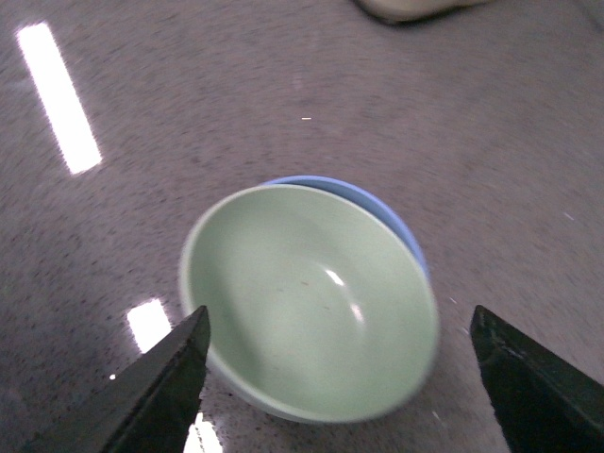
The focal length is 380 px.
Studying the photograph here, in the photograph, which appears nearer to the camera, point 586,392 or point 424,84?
point 586,392

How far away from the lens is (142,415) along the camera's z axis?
66 millimetres

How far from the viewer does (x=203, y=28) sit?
1.059 ft

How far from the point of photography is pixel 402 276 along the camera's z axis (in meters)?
0.211

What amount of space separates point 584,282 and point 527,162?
0.108 m

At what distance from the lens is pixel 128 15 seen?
315 mm

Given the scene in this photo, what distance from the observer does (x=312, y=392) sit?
18.9 centimetres

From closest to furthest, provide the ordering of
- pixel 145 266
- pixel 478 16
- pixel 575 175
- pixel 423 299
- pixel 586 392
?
pixel 586 392 < pixel 423 299 < pixel 145 266 < pixel 575 175 < pixel 478 16

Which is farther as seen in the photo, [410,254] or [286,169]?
[286,169]

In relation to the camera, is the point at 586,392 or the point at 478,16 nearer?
the point at 586,392

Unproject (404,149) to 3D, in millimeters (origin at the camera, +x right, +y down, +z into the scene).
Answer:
(85, -68, 313)

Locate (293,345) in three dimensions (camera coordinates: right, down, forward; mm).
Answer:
(-5, 63, 205)

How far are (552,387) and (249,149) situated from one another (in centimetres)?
25.1

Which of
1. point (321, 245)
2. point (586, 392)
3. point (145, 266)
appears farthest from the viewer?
point (145, 266)

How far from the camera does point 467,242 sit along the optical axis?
28.8 cm

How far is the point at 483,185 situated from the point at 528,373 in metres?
0.263

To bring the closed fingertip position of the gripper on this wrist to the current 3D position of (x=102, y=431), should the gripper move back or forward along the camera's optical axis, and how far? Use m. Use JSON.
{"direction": "back", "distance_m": 0.041}

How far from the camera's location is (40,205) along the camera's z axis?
0.819ft

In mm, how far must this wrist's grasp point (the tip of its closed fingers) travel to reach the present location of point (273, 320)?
114

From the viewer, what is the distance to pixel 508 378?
8.4 centimetres

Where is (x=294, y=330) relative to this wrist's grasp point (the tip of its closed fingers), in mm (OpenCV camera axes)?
(-12, 33, 109)

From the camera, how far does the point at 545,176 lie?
32.1 centimetres

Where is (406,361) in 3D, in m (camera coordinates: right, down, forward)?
(0.053, 0.067, 0.191)

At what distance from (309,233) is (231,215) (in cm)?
5.0

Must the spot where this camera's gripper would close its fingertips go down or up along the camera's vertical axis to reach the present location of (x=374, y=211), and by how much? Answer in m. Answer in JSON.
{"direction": "up", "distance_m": 0.034}

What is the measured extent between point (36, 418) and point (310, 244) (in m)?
0.181

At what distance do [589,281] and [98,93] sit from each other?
404mm
